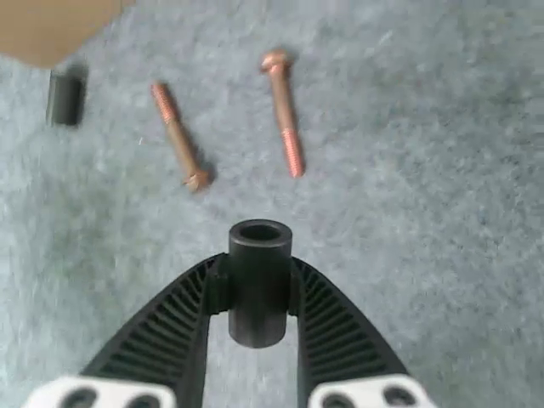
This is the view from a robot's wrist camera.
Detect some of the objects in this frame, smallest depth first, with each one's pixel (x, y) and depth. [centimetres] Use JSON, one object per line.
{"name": "copper bolt", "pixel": [275, 63], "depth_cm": 22.7}
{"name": "brown cardboard box", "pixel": [41, 33], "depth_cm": 23.6}
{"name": "copper bolt", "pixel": [197, 178], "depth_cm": 24.0}

